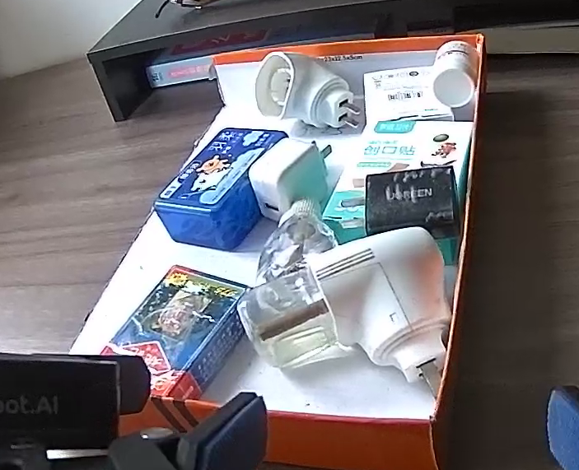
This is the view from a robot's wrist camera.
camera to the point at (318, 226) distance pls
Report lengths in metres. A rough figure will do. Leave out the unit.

0.32

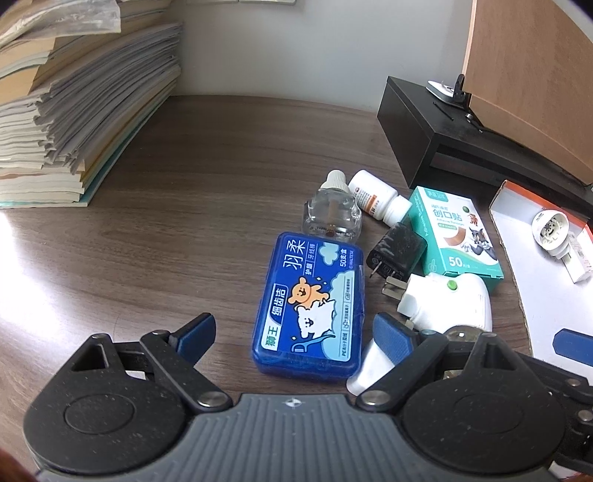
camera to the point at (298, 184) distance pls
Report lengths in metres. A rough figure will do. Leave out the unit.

0.27

